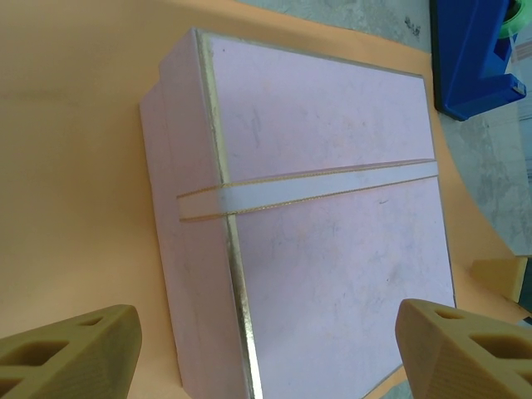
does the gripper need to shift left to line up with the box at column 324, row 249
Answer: no
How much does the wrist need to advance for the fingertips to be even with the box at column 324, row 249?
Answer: roughly 3.7 cm
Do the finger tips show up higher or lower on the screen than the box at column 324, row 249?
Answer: lower
